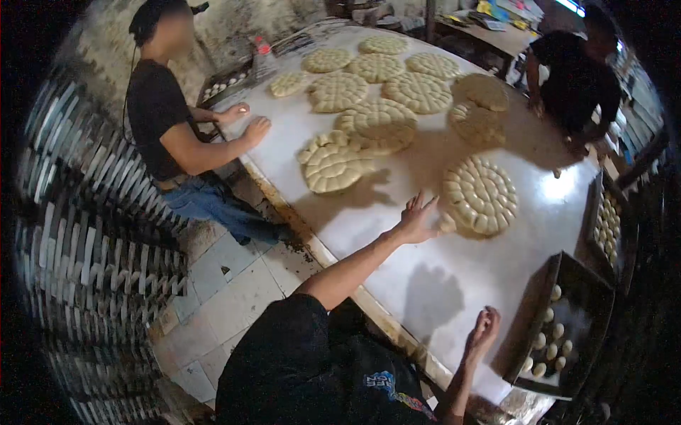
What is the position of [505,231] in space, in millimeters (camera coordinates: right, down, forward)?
(455, 40, 499)

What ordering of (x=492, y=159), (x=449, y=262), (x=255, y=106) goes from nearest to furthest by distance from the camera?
1. (x=449, y=262)
2. (x=492, y=159)
3. (x=255, y=106)

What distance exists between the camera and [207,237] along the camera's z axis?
1.73 metres

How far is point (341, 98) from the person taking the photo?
77.8 centimetres

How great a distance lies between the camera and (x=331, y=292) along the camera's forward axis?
0.38 m

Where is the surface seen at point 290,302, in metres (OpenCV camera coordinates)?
(-0.097, 0.149, 0.356)

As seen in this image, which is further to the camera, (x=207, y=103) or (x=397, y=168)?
(x=207, y=103)

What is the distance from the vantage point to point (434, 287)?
1.656ft

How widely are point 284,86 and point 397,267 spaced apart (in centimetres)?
92.8

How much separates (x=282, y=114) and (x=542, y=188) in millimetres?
1083

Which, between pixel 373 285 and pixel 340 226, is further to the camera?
pixel 340 226

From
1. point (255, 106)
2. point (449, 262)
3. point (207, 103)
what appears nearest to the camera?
point (449, 262)

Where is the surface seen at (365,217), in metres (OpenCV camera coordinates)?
(0.056, 0.001, 0.619)

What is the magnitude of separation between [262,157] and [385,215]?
2.059ft

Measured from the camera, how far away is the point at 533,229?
18.85 inches

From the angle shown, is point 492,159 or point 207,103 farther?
point 207,103

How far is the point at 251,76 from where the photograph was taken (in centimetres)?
101.4

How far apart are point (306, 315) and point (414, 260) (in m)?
0.32

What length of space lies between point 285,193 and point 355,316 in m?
0.60

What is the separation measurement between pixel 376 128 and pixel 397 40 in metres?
0.77

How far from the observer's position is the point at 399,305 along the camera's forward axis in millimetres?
515

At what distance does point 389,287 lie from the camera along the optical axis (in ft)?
1.73

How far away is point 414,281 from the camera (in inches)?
20.50
